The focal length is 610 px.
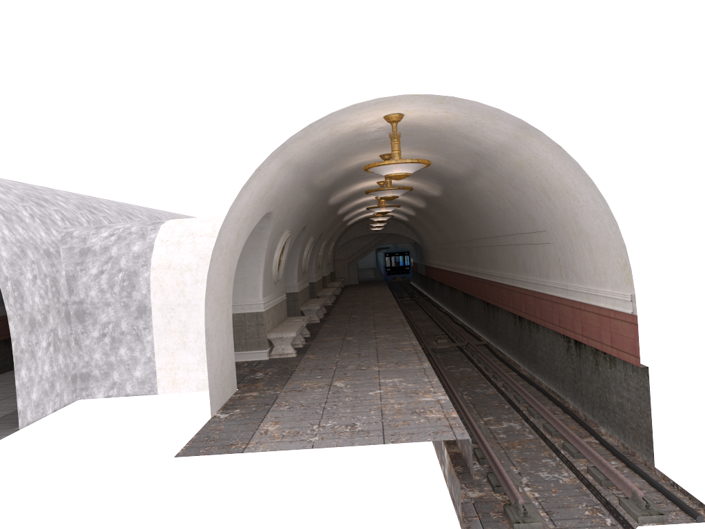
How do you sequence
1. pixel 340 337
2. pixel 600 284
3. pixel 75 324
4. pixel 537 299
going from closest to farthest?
pixel 600 284, pixel 75 324, pixel 537 299, pixel 340 337

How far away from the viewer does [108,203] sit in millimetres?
14729

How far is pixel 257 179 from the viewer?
8390 mm

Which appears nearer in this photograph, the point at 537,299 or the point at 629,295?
the point at 629,295

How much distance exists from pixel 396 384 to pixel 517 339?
6.66m

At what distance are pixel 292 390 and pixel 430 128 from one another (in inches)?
185

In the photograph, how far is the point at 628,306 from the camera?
8.04 metres

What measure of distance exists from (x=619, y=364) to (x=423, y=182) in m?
8.93

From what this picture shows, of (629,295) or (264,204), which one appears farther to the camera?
(264,204)

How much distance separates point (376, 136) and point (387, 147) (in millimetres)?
1373

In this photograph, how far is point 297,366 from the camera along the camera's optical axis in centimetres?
1136

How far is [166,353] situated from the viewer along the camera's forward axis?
9.68 meters

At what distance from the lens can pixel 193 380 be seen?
968cm

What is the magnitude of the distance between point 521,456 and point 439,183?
330 inches

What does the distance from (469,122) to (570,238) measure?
258 cm

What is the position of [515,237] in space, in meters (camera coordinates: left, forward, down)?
(-3.56, 13.36, -0.59)

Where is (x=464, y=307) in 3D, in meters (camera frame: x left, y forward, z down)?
(-4.26, 23.27, 1.64)

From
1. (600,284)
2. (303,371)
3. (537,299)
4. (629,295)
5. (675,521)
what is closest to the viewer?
(675,521)

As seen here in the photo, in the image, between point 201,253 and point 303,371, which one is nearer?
point 201,253

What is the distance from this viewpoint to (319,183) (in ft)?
42.9

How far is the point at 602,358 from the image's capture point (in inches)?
371

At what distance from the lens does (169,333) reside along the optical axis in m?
9.67

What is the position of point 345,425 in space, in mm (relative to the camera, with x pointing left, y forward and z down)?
(77, 7222, 1902)
